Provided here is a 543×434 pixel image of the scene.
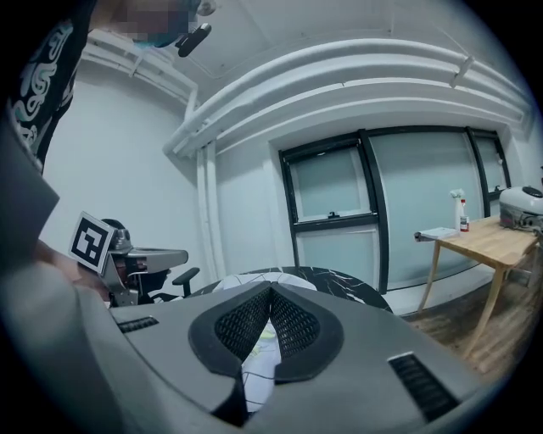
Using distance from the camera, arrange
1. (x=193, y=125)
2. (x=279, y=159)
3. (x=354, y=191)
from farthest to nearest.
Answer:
1. (x=279, y=159)
2. (x=354, y=191)
3. (x=193, y=125)

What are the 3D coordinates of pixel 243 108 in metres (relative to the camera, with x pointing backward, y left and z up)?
(-0.847, 0.233, 0.875)

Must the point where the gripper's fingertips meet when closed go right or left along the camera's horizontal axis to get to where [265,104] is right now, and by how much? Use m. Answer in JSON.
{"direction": "left", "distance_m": 0.046}

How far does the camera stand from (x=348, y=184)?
1.13m

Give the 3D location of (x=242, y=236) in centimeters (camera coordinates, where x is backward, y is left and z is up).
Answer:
(-128.5, 30.3, -20.7)

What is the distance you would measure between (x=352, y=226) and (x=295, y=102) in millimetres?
1243

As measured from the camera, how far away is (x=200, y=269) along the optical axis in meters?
1.37

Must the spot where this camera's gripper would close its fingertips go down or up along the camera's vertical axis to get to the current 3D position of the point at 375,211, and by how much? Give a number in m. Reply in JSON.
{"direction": "up", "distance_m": 0.093}

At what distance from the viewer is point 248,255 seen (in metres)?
1.26

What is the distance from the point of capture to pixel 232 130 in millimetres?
1141

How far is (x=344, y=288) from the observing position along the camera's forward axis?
409 mm

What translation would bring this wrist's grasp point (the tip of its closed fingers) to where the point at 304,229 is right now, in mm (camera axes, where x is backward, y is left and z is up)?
(-1178, -337, -85)

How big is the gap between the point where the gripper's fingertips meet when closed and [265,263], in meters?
1.15

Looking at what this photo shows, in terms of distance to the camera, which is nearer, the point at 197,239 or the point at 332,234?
the point at 332,234

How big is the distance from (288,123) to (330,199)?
836 millimetres

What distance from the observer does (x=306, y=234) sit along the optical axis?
1.32 m

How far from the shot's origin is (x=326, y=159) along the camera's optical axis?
3.923 feet

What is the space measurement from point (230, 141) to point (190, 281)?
166.2 centimetres

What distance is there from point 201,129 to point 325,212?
1.52m

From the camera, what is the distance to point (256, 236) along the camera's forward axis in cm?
121.2

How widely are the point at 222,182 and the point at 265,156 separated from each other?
58.5 cm

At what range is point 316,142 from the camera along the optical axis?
117.2cm

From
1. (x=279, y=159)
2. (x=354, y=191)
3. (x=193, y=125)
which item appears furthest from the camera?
(x=279, y=159)

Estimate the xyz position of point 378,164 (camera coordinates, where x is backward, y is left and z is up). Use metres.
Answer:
(-0.961, -1.013, 0.484)

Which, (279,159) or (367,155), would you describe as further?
(279,159)

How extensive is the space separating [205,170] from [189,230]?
2.335 ft
